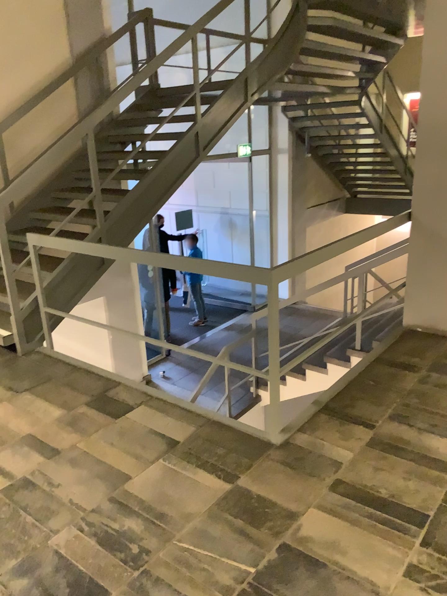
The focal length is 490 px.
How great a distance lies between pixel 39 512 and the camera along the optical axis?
2.11 meters

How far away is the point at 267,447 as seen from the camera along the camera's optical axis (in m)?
2.47

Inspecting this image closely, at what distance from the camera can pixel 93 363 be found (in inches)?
137

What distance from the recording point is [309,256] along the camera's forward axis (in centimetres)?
264

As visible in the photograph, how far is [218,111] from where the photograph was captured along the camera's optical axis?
471 cm

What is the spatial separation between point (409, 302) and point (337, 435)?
163 centimetres

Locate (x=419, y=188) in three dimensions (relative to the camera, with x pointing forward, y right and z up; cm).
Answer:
(359, 143, 75)

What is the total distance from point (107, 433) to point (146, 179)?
250 cm

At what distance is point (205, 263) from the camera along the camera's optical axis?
2.61m

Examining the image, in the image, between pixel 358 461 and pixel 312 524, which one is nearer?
pixel 312 524

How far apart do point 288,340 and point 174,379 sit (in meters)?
0.86

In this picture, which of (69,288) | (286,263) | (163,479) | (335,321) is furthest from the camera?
(69,288)

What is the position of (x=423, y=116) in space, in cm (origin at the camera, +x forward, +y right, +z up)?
(349, 142, 124)

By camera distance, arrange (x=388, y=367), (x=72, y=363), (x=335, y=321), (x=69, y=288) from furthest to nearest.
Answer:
(x=69, y=288) → (x=72, y=363) → (x=388, y=367) → (x=335, y=321)

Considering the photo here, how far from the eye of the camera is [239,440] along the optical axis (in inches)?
100

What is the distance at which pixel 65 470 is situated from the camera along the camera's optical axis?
236 cm

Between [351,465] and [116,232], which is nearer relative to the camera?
[351,465]

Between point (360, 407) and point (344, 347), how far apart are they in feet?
1.55

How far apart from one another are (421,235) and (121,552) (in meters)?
2.86

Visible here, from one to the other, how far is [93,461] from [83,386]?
807 millimetres

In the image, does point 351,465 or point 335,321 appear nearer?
point 351,465

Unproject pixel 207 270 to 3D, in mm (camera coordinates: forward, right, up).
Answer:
(2564, -79, 111)

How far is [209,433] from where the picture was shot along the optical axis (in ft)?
8.59
